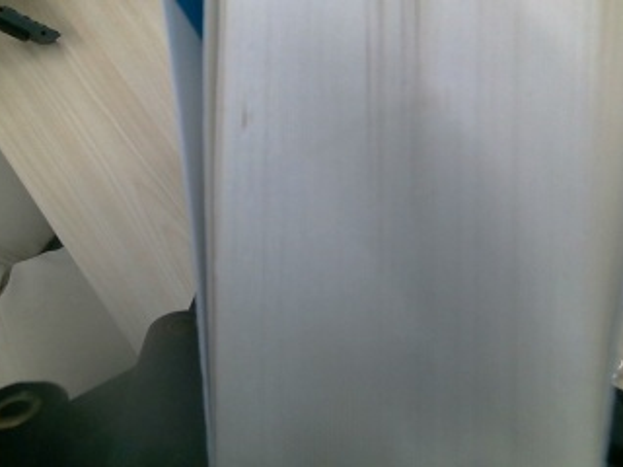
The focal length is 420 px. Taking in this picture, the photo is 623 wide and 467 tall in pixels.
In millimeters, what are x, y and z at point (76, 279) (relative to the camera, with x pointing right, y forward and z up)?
(-225, 392, -44)

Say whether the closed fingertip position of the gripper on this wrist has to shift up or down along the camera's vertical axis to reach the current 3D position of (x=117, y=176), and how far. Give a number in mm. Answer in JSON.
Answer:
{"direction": "up", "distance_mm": 50}

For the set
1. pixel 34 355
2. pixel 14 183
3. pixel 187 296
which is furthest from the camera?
pixel 14 183

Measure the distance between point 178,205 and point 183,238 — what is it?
0.082 feet

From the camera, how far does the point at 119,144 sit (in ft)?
1.021

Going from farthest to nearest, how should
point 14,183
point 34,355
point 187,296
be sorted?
point 14,183, point 34,355, point 187,296

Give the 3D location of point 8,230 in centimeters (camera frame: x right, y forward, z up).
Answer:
(-30.1, 40.2, 0.3)

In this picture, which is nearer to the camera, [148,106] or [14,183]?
[148,106]

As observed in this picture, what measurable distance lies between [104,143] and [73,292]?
159mm

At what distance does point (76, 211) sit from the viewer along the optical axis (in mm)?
308

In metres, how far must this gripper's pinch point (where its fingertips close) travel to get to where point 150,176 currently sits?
0.238

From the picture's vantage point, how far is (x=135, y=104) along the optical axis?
313 millimetres

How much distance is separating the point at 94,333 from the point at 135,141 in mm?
184

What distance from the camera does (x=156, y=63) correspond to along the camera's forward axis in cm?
31.4

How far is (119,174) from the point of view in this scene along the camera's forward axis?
1.016ft

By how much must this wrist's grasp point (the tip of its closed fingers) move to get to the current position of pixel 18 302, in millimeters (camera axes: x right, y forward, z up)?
(-273, 262, -57)

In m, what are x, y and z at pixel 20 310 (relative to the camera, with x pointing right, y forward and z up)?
(-0.267, 0.371, -0.070)

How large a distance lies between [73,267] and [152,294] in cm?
15.1

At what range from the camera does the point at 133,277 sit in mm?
307

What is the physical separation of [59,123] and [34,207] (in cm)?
14.7

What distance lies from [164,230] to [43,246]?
224mm

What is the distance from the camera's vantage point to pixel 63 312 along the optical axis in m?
0.375

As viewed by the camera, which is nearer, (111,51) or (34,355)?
(111,51)

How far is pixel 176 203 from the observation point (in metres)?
0.309

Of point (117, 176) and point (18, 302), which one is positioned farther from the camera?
point (18, 302)

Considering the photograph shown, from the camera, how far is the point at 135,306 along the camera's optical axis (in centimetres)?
30.6
